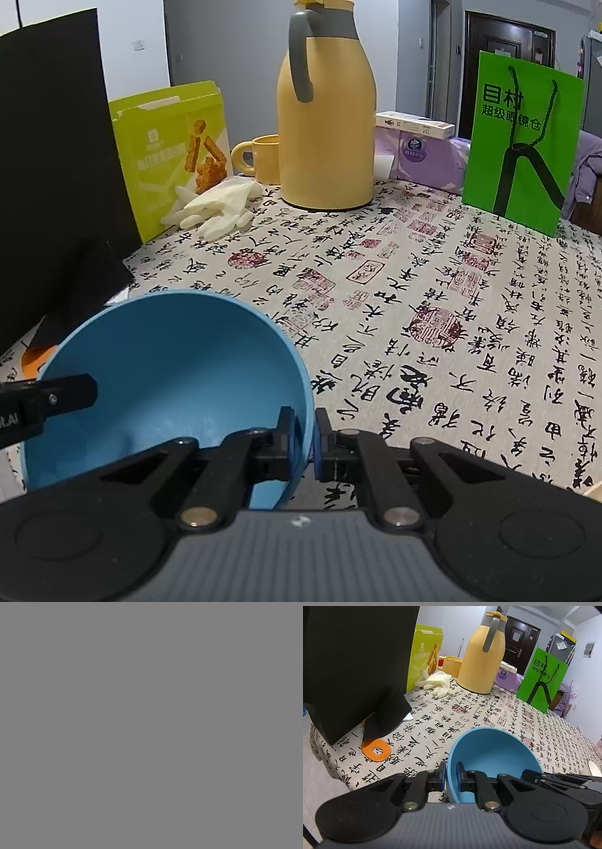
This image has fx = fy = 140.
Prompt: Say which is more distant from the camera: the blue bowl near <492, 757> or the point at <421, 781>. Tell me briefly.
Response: The blue bowl near <492, 757>.

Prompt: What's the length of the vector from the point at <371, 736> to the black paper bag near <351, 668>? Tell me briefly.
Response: roughly 5.0 inches

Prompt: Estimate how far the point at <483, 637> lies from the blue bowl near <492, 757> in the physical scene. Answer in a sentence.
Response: I get 15.0 inches.

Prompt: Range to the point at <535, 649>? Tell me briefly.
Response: 132.3 inches or so.

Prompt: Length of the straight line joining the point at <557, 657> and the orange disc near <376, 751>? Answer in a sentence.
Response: My estimate is 132.0 inches.

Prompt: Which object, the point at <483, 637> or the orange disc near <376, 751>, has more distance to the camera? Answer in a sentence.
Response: The point at <483, 637> is deeper.

